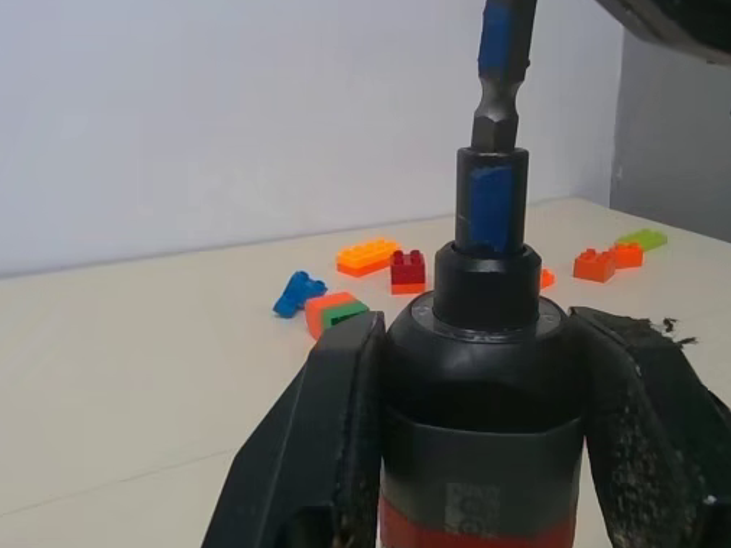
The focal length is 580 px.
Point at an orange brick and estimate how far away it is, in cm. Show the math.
Location: (595, 266)
Edges: (574, 262), (614, 268)
Size in pixels = sqrt((614 - 574)**2 + (268 - 262)**2) = 40 px
Physical size ~ 3.9 cm
Depth = focal length * physical size / size in pixels = 580 * 3.9 / 40 = 56.5 cm
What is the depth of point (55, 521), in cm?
25.8
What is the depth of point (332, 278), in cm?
56.2
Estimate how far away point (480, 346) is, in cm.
8.2
